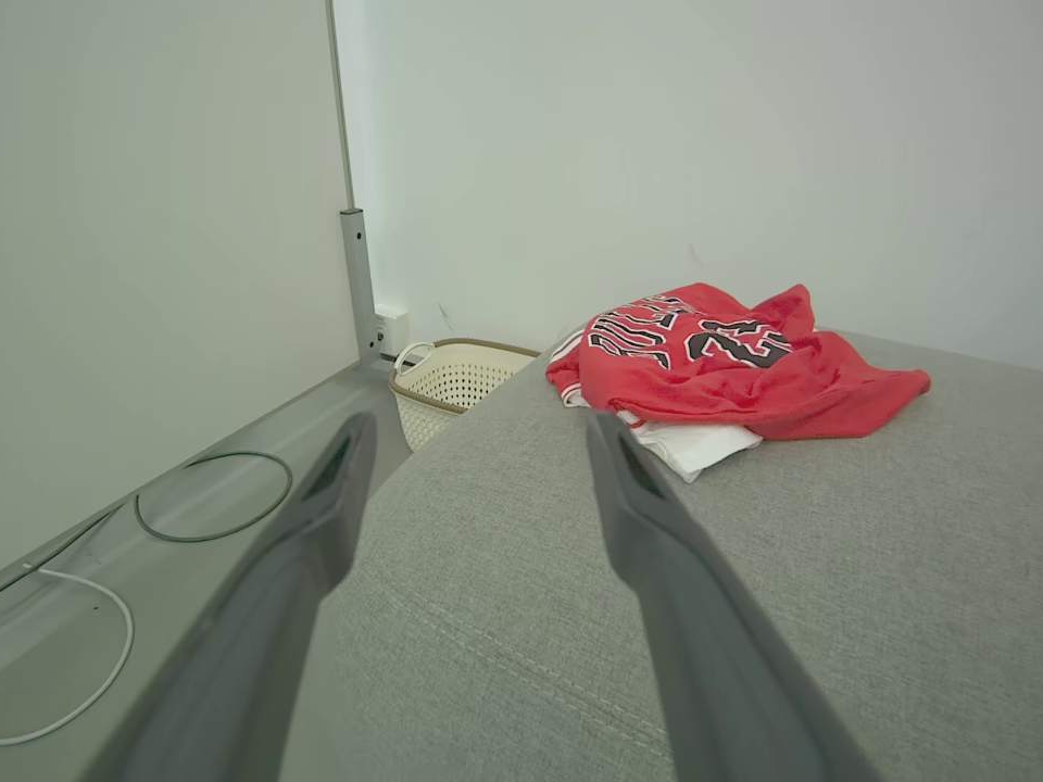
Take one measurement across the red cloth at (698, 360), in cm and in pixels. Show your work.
Physical size ≈ 21.4 cm
Endpoints: (553, 357), (867, 364)
Size in pixels = sqrt((867 - 553)^2 + (364 - 357)^2) = 314 px
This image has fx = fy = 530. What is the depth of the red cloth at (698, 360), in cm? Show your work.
Depth = focal length * physical size / size in pixels = 530 * 21.4 / 314 = 36.1 cm
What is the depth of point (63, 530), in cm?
66.5
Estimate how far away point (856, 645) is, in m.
0.215
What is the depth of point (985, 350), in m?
0.573
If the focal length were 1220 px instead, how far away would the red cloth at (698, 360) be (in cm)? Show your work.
Depth = focal length * physical size / size in pixels = 1220 * 21.4 / 314 = 83.1 cm
